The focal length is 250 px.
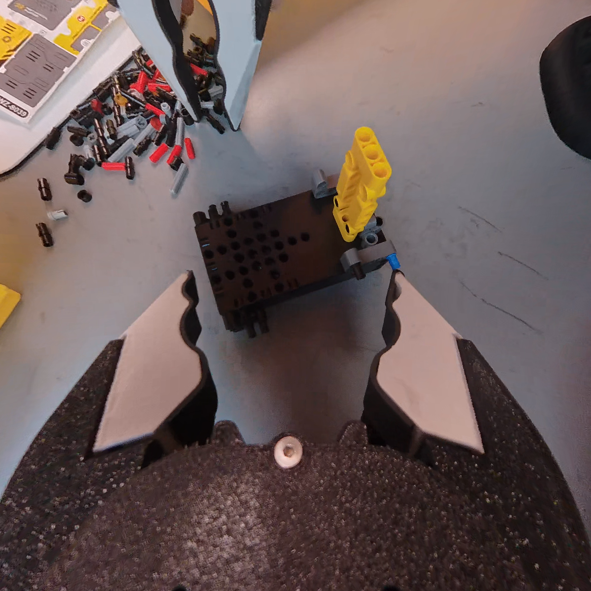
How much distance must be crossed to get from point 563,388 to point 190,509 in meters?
0.214

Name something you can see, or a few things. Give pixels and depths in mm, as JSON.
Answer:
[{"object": "black block", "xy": [271, 262], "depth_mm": 145}, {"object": "yellow beam", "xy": [361, 185], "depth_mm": 105}, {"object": "grey table", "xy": [448, 112], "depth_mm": 194}, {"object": "blue pin", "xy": [394, 261], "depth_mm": 136}]

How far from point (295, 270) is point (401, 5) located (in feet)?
0.876

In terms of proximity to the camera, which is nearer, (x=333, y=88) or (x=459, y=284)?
(x=459, y=284)

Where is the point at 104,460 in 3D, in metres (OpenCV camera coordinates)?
(-0.042, 0.036, 0.054)

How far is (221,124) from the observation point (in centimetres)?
18.5

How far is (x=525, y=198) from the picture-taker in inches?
7.07

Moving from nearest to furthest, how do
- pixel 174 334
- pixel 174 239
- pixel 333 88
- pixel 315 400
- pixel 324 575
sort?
pixel 324 575 < pixel 174 334 < pixel 315 400 < pixel 174 239 < pixel 333 88

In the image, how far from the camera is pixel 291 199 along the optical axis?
151 mm

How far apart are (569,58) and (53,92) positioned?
386 millimetres

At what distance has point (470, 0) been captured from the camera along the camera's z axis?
0.218m

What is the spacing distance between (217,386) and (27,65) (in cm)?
27.7

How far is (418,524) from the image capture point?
0.043 meters

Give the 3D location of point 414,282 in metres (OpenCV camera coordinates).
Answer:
(0.080, -0.009, 0.167)

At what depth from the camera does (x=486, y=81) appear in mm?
201

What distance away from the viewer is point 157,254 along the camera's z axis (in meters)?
0.169

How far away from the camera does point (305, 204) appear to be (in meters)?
0.150

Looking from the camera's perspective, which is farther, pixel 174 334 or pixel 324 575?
pixel 174 334
